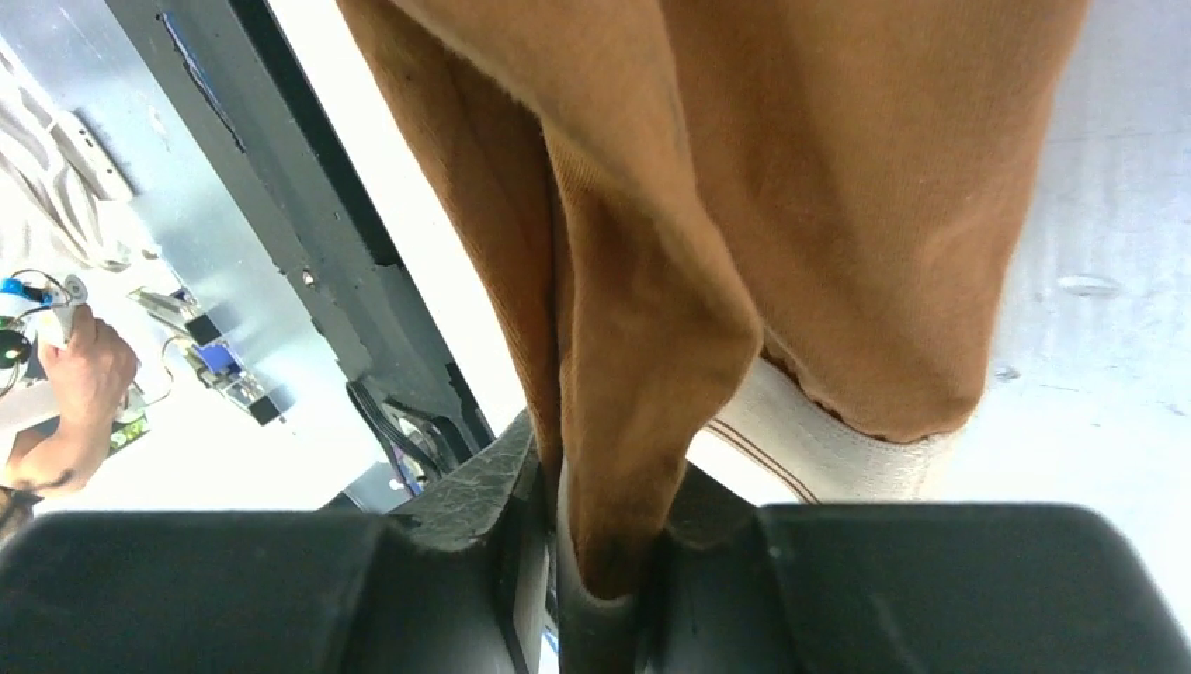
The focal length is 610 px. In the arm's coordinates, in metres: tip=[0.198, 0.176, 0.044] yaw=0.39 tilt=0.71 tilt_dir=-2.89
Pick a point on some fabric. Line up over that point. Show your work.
Fabric: at (729, 174)
Going straight down, the gripper lands at: (654, 340)
Error right in the image ≈ 0.022 m
Error up in the image ≈ 0.066 m
Image right, in the arm's axes = (cos(yaw), sin(yaw)) = (cos(0.39), sin(0.39)) = (0.925, 0.380)
Image up, in the arm's axes = (-sin(yaw), cos(yaw)) = (-0.380, 0.925)
Move = error right × image right + error up × image up = 0.022 × (0.925, 0.380) + 0.066 × (-0.380, 0.925) = (-0.005, 0.069) m
New position = tip + move = (0.198, 0.176) + (-0.005, 0.069) = (0.193, 0.245) m
Distance to move = √((-0.005)² + 0.069²) = 0.069 m
Lined up to begin with (within 0.02 m)? 0.069 ≥ 0.02, so no
